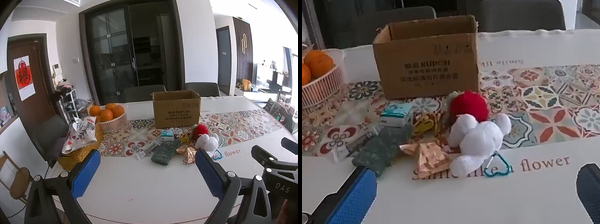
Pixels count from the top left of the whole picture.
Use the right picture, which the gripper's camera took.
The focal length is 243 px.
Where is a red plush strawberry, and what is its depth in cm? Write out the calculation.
Pixel: (470, 106)
Edge pixels: (449, 107), (487, 105)
Size in the image = √((487 − 449)² + (107 − 105)²) = 38 px
True size ≈ 7.5 cm
Depth = focal length × true size ÷ size in the image = 243 × 7.5 ÷ 38 = 48.0 cm
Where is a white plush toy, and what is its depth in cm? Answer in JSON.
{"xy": [477, 137], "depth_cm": 39.5}
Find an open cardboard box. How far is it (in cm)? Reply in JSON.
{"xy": [426, 62], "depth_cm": 52.5}
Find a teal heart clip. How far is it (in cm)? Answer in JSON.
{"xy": [498, 166], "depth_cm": 40.6}
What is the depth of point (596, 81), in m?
0.607
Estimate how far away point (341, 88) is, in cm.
64.8
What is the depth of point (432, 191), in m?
0.370
